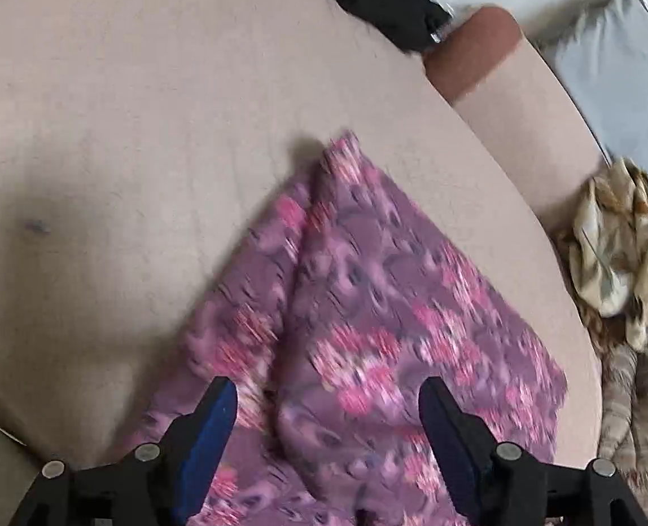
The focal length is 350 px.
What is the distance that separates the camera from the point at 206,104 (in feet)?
0.716

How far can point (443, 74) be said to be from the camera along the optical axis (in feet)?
1.761

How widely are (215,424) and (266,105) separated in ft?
0.787

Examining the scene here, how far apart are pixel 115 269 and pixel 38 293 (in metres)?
0.043

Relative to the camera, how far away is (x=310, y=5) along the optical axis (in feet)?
1.245

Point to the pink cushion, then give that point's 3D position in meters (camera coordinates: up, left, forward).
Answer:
(104, 109), at (0.100, 0.138, 0.171)

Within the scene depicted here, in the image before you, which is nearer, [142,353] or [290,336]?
[142,353]

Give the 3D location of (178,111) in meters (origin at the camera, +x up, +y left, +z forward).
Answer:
(0.104, 0.098, 0.203)

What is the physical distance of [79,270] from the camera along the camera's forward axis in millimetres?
137

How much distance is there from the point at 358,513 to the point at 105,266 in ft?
0.658

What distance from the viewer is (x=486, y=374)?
0.240m

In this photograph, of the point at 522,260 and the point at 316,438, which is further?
the point at 522,260

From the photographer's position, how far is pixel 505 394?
9.93 inches

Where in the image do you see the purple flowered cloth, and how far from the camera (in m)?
(359, 352), 0.188 m

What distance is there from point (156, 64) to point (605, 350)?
956mm

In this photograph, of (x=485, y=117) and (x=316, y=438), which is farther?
(x=485, y=117)

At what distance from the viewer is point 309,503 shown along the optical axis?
0.161m

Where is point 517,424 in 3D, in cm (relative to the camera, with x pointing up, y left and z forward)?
(-14.5, -17.8, 25.6)

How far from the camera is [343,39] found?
0.384 meters
